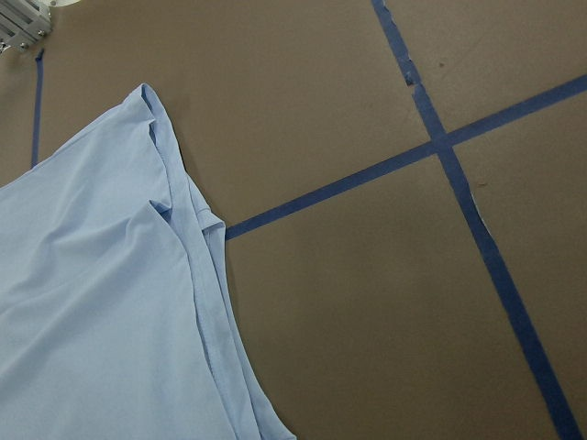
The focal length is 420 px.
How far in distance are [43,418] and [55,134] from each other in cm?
29.6

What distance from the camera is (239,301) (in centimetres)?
30.3

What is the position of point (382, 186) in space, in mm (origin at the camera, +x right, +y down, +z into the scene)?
(59, -22, 285)

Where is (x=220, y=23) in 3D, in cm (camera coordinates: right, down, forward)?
(-7.3, -19.1, 41.5)

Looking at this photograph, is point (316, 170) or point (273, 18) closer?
point (316, 170)

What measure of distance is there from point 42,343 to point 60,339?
0.022 metres

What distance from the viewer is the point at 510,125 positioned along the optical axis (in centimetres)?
26.2

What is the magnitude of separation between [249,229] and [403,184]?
0.118 meters

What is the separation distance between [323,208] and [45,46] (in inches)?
18.76

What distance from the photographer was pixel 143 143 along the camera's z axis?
399 mm

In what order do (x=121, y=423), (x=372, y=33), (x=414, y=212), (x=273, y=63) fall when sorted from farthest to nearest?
(x=273, y=63) → (x=372, y=33) → (x=121, y=423) → (x=414, y=212)

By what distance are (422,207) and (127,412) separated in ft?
0.838

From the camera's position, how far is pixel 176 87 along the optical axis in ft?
1.350

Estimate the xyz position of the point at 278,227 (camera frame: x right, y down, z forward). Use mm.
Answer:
(-12, 7, 310)

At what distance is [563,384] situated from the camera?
0.209 meters

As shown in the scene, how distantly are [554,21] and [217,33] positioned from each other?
28.4 cm

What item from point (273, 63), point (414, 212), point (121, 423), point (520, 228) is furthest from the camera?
point (273, 63)

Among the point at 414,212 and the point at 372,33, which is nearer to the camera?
the point at 414,212

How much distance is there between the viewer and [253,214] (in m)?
0.323

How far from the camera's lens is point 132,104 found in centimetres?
40.8

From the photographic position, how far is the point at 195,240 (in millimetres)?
330

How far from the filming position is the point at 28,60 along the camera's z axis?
0.555 meters
